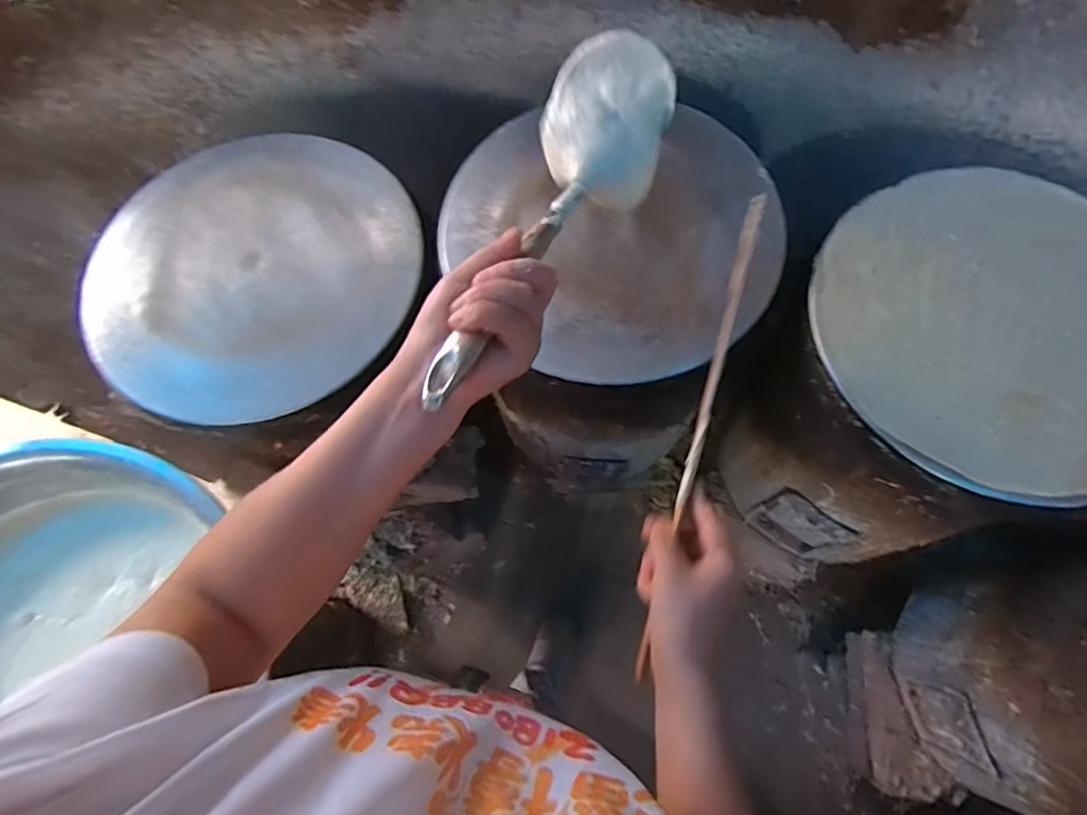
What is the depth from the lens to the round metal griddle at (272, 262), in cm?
65.4
